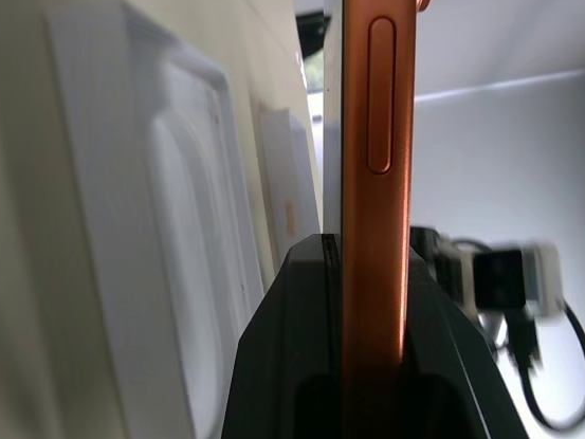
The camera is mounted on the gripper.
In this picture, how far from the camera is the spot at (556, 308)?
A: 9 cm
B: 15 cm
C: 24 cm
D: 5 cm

C

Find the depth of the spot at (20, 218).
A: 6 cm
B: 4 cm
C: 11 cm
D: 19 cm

C

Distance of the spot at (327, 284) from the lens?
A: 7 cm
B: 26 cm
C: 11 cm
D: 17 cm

A

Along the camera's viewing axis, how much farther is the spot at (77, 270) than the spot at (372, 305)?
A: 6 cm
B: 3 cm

A

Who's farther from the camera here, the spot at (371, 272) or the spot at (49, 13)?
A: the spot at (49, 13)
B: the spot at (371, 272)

A

